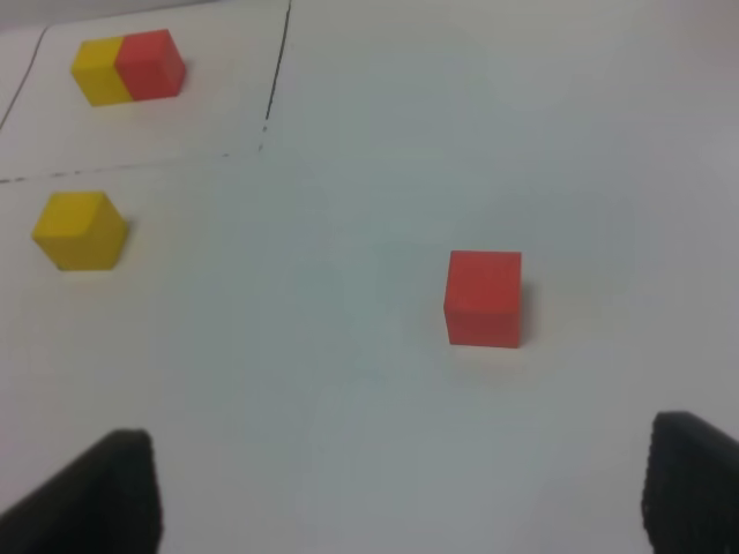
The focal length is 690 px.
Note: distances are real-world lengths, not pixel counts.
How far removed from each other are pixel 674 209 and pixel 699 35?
0.581 ft

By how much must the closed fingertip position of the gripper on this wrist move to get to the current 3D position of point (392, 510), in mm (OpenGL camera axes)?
(8, -83, -226)

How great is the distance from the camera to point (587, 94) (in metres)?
0.504

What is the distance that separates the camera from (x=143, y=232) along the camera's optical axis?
510 mm

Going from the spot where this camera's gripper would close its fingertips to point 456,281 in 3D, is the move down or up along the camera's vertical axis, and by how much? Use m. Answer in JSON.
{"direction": "up", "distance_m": 0.031}

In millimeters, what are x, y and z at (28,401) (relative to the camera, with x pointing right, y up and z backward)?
(-210, -74, -435)

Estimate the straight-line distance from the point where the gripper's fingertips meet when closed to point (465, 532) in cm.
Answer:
23.4

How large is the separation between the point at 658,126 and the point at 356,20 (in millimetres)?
288

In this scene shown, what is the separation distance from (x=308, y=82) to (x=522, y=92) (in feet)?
0.584

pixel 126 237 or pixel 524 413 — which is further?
pixel 126 237

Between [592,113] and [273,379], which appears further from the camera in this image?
[592,113]

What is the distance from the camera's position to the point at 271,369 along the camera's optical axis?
1.353 ft

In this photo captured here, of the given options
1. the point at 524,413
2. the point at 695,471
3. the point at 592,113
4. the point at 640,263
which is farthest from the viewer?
the point at 592,113

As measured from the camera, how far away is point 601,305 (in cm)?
39.4

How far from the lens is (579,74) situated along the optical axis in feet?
1.704

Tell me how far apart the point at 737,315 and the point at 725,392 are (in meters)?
0.048

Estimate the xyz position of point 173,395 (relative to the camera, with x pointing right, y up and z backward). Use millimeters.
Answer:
(-115, -68, -416)

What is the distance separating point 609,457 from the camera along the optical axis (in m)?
0.340

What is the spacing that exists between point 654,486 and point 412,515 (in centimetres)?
24.1

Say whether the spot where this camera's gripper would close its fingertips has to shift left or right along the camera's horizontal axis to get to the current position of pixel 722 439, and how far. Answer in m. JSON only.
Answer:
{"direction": "right", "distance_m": 0.048}

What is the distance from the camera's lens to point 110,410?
418mm

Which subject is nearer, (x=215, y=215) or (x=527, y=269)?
(x=527, y=269)

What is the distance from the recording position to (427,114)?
1.728 feet

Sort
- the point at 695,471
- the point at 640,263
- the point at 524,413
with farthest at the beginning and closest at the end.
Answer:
the point at 640,263, the point at 524,413, the point at 695,471

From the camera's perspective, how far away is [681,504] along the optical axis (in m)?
0.107

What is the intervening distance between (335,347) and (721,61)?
13.47 inches

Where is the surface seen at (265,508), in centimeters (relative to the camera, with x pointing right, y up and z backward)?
(-5.2, -11.7, -36.1)
